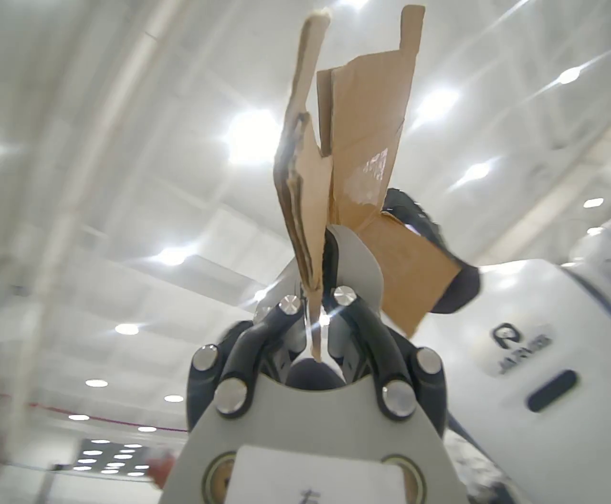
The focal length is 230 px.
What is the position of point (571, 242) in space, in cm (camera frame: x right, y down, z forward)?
(571.7, -0.1, 481.3)

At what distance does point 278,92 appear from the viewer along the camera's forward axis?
119.03 inches

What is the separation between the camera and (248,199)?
358.5 centimetres

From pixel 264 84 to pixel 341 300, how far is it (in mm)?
3611

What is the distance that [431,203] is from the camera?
4.750 m

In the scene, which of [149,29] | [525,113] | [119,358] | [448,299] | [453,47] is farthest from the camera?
[119,358]

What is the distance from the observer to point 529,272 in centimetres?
34.5

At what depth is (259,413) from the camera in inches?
2.23

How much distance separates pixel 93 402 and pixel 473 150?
9247mm

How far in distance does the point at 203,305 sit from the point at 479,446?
449.6cm

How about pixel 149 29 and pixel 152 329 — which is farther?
pixel 152 329

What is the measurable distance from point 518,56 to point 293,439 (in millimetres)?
5198

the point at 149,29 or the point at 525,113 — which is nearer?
the point at 149,29

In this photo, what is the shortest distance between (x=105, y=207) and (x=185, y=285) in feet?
5.622

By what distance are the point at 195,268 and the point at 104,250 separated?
54.67 inches

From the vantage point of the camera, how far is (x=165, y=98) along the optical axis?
2.748 metres

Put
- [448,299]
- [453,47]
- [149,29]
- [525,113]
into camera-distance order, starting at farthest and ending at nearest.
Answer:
[525,113] > [453,47] > [149,29] > [448,299]

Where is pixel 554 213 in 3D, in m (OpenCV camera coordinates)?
(5.171, -0.615, 4.709)

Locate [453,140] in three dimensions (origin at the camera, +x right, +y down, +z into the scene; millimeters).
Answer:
(2487, -1806, 4010)

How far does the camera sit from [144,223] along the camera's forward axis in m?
3.356

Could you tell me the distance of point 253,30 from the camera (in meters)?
2.582

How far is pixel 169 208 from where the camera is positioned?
10.940ft

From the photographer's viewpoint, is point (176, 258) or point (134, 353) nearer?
point (176, 258)
